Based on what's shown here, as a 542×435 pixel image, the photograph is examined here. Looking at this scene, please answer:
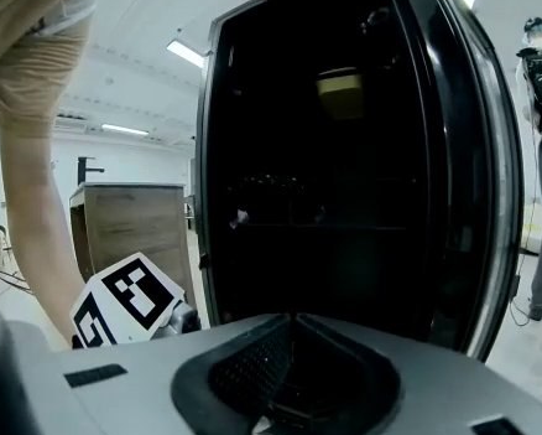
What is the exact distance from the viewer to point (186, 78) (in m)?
2.884

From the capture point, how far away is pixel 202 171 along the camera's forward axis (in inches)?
18.11

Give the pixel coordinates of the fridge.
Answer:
(348, 156)

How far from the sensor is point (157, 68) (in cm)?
247.7

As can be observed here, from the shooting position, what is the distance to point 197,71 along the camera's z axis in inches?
106.67

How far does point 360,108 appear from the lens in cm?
42.3

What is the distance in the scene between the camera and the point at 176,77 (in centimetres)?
281.1
